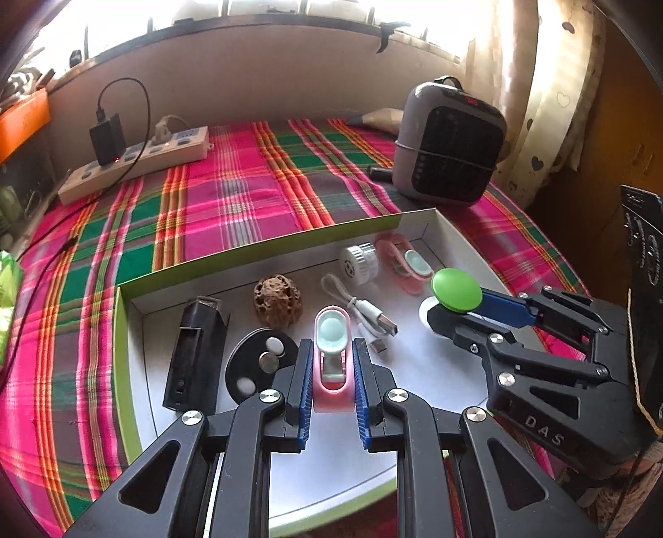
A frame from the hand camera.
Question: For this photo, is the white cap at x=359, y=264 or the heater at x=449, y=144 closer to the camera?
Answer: white cap

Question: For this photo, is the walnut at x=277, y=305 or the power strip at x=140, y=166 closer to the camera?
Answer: walnut

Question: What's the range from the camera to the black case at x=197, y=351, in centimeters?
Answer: 11.3

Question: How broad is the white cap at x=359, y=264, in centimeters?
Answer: 2.5

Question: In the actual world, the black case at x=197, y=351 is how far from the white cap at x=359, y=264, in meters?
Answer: 0.108

